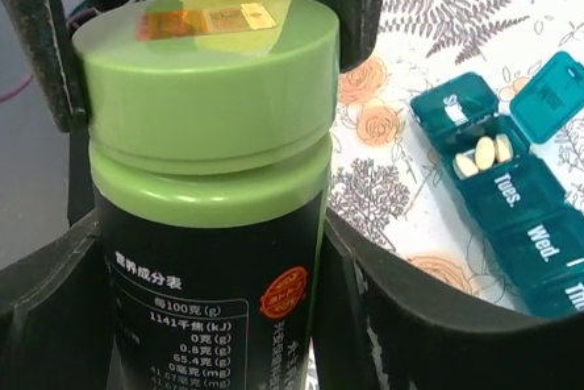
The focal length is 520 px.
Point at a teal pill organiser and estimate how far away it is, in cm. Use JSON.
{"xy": [522, 203], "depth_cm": 23.5}
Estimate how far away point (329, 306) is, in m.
0.112
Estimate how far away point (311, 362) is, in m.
0.268
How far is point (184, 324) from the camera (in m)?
0.097
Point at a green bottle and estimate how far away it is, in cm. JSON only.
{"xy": [209, 218], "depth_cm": 8.6}
